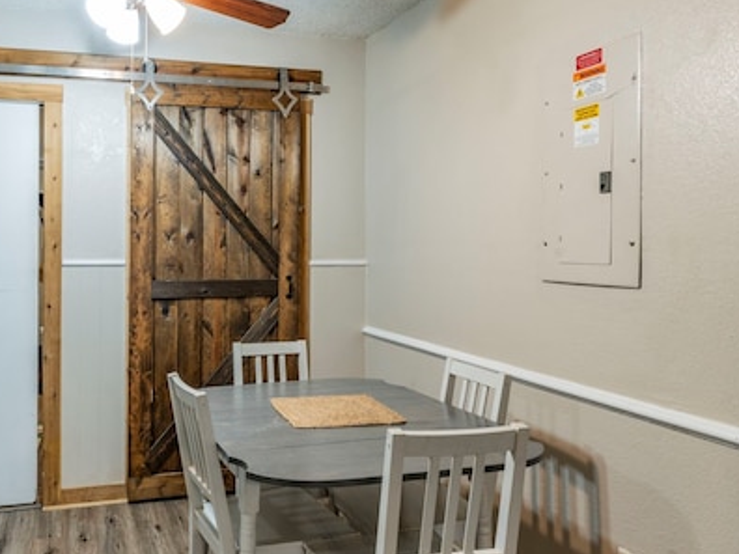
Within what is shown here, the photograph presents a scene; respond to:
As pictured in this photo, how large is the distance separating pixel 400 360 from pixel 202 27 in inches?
78.3

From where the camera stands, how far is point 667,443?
2.21 meters

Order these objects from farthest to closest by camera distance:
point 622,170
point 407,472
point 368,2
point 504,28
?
point 368,2, point 504,28, point 622,170, point 407,472

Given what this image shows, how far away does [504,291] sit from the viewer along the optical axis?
3004 mm

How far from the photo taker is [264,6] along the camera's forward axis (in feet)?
9.03

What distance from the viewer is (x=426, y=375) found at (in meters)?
3.66

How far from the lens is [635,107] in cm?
235

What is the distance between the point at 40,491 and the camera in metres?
3.78

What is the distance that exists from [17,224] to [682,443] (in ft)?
10.2

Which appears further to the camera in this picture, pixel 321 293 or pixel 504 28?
pixel 321 293

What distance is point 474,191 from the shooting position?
3.22m

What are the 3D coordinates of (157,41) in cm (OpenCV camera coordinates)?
(-108, -119, 396)

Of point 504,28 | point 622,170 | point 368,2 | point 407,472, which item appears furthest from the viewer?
point 368,2

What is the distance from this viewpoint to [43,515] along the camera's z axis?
3691 millimetres

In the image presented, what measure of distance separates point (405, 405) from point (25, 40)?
8.57 feet

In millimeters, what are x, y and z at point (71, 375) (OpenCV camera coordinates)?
(-1487, 494, 3822)

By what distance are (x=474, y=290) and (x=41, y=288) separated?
2.12 m

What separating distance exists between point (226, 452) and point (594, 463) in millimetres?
1185

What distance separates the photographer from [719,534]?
2.03 meters

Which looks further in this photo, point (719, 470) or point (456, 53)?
point (456, 53)

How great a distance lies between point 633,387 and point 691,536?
1.45 ft

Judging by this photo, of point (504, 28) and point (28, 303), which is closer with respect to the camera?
point (504, 28)

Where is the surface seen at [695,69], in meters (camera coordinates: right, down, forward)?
(0.86, -0.55, 2.14)
